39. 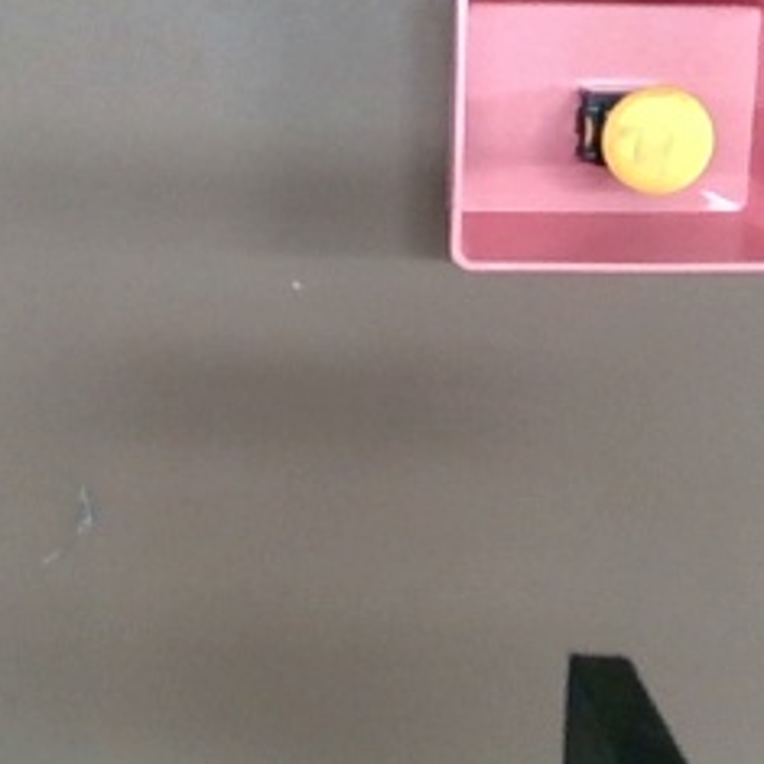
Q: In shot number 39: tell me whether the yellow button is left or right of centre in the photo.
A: Right.
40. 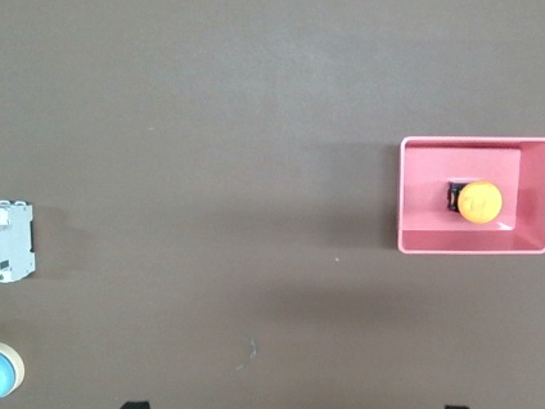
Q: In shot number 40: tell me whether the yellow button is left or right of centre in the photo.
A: Right.
